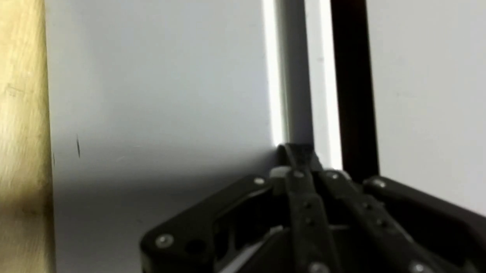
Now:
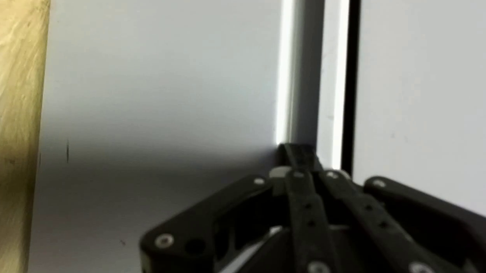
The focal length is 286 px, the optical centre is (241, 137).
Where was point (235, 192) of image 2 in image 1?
on the gripper
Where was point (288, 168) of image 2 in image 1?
on the gripper
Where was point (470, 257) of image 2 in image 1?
on the gripper
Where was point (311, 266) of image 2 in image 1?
on the gripper
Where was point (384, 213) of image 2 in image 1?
on the gripper
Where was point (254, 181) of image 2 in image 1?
on the gripper
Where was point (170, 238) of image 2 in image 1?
on the gripper
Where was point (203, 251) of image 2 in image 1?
on the gripper
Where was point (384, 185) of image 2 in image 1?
on the gripper
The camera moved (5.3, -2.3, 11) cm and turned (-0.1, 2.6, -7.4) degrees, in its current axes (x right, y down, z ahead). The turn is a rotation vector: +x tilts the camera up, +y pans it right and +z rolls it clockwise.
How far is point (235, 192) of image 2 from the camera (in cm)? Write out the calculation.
In image 1: it moves with the camera, so can't triangulate
Depth by eye ≈ 11.3 cm
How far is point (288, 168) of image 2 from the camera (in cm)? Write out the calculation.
In image 1: it moves with the camera, so can't triangulate
Depth by eye ≈ 13.8 cm
